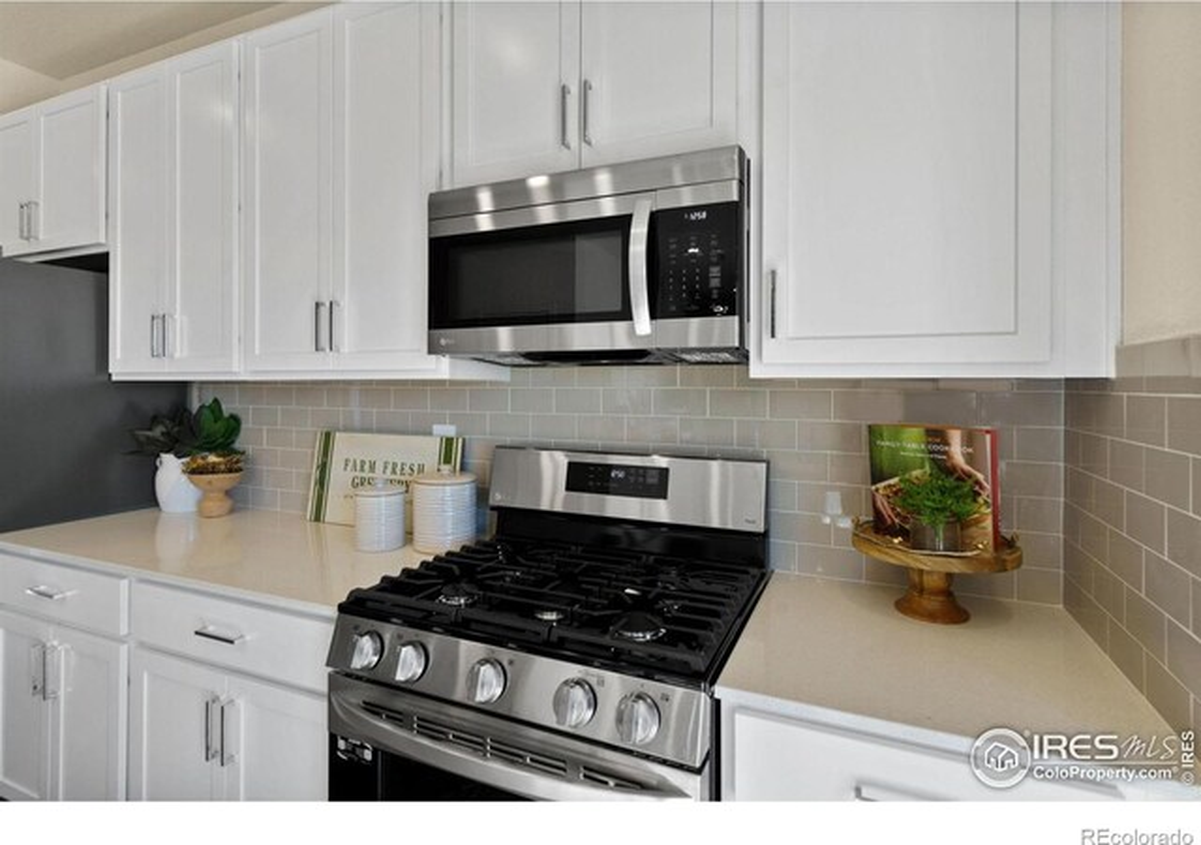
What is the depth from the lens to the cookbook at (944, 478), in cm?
128.6
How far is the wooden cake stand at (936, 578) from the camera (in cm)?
125.1
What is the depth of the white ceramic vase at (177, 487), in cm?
226.8
